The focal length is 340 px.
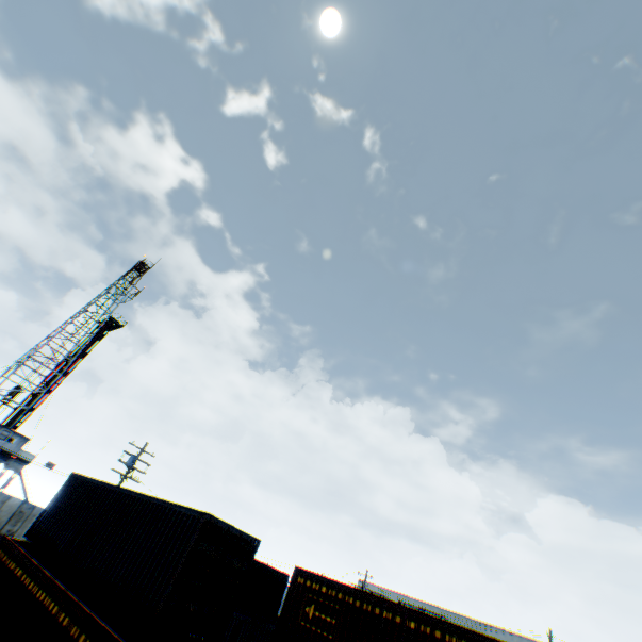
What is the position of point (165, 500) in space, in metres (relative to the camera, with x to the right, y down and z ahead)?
(-5.62, 6.48, 12.55)

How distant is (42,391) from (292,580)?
40756 mm

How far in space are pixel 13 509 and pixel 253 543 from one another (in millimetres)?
34758

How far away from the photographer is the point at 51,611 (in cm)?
1012

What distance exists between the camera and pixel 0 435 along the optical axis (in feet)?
116

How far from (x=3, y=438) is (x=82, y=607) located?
3675cm

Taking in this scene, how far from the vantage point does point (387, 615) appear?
13197 mm

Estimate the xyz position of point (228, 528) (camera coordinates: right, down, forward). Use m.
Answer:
(-3.03, 6.78, 11.35)

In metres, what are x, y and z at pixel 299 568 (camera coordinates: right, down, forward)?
(-1.00, 11.60, 16.29)

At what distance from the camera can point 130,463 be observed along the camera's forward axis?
25085mm

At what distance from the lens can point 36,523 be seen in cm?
1671

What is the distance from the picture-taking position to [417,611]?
41.7 ft

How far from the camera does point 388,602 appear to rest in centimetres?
1344

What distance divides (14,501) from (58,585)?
31.4 meters

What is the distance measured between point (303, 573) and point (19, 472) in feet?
124

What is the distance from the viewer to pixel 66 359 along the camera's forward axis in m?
47.0

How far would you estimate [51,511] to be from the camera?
662 inches
